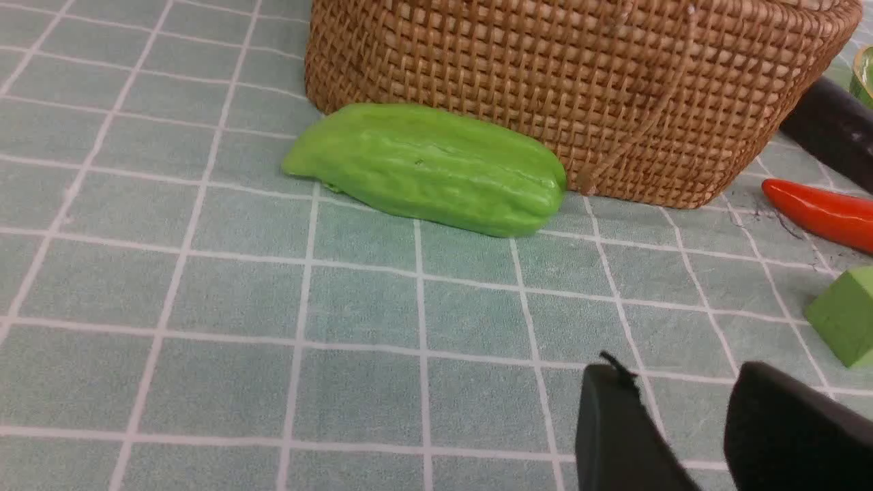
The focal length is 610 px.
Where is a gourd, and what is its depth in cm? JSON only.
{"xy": [429, 168], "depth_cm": 26.6}
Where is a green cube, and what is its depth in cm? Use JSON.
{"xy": [841, 318], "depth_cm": 29.8}
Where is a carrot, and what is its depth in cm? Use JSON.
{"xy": [818, 211], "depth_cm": 35.9}
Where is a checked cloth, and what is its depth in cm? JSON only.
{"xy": [204, 307], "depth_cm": 22.7}
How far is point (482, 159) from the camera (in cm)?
27.2
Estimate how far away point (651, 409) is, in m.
0.25
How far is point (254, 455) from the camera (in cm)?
19.4
